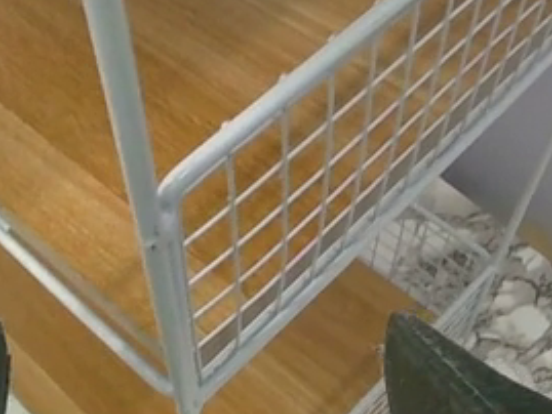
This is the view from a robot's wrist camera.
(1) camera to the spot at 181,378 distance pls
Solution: The depth is 16.0 cm.
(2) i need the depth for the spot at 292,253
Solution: Estimated at 18.6 cm.
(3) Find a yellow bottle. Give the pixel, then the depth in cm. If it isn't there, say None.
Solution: None
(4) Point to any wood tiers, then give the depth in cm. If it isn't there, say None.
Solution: 35,3, 24.4 cm
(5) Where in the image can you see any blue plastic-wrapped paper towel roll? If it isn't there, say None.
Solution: None
